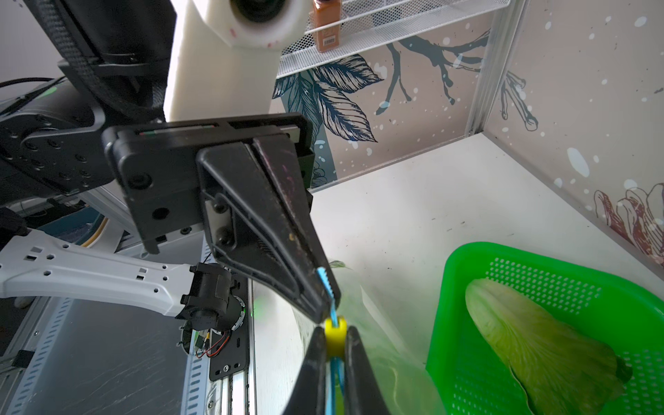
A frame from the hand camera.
Give the depth of the point located at (336,341) relative to the camera. Answer in mm. Number only.
Answer:
87
Between the point at (219,395) and the point located at (336,341), how far is it? Answer in mm. Number only.
Answer:
461
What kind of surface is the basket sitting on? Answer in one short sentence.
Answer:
It is sitting on a plain white surface.
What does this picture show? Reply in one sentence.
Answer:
Black robot gripper fingers are in view over a white surface, with a green basket holding a leafy vegetable on the right and another robot arm on the left.
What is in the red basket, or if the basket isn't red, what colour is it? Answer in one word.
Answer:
Green
